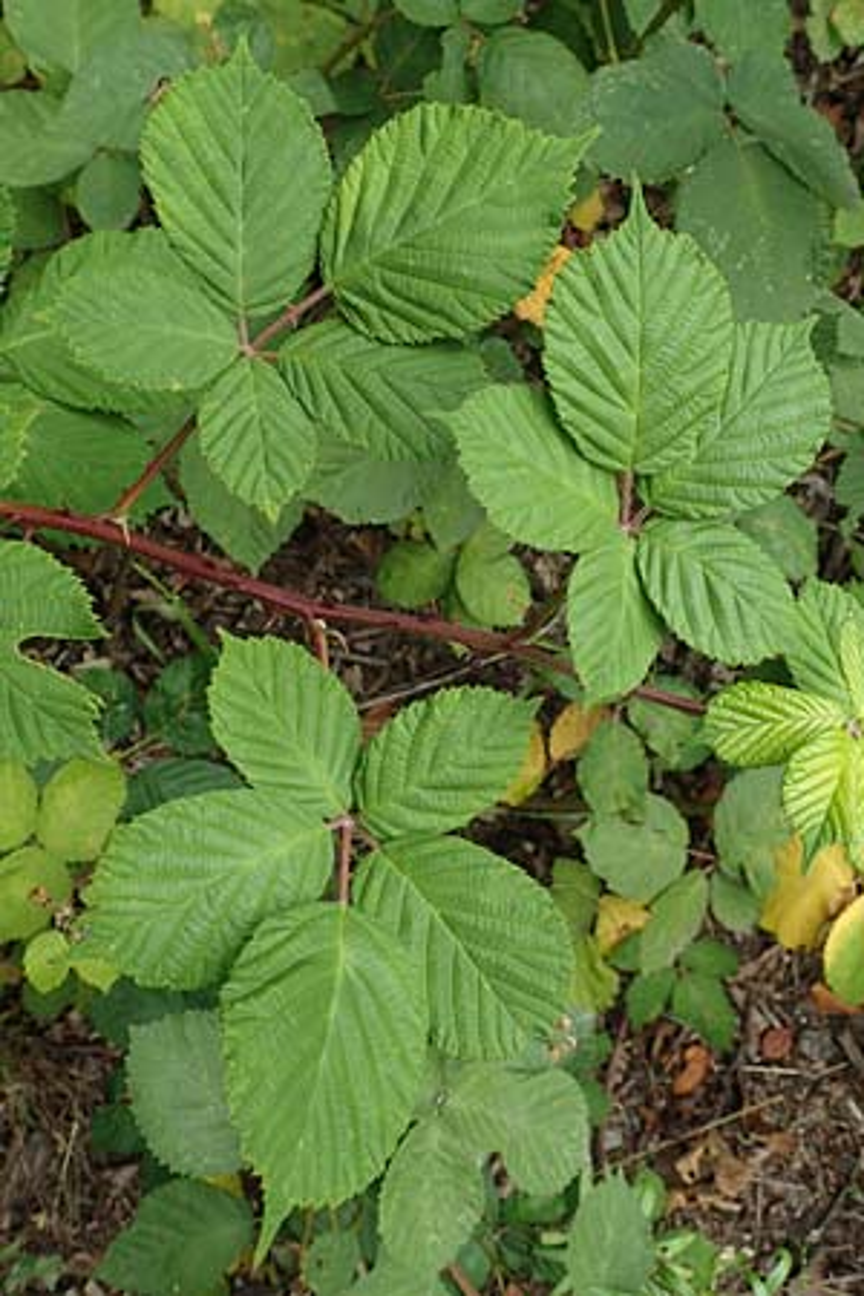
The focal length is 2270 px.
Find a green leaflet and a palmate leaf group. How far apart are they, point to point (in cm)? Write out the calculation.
Green leaflet: pixel (321, 1055), depth ~ 67.0 cm
Palmate leaf group: pixel (326, 954), depth ~ 67.2 cm
Difference across the image ~ 3.0 cm
Depth difference = 67.2 - 67.0 = 0.2 cm
Straight-line distance = sqrt(difference across the image**2 + depth difference**2) = sqrt(3.0**2 + 0.2**2) = 3.0 cm
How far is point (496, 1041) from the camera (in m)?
0.69
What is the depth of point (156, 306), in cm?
69.2
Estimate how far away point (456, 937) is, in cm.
69.5
